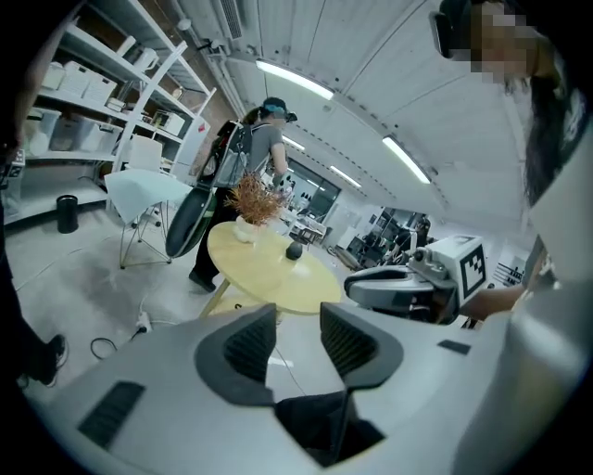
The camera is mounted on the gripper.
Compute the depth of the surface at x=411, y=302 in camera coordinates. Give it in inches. Close to 5.0 in.
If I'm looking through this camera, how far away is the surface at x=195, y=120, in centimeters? 149.9 cm from the camera.
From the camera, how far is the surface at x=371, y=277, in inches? 7.4 in, roughly.
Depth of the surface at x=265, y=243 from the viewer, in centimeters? Roughly 63.0 cm.
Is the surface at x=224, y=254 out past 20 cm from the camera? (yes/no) Yes.
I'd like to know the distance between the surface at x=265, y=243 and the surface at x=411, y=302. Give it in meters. roughly 0.577 m
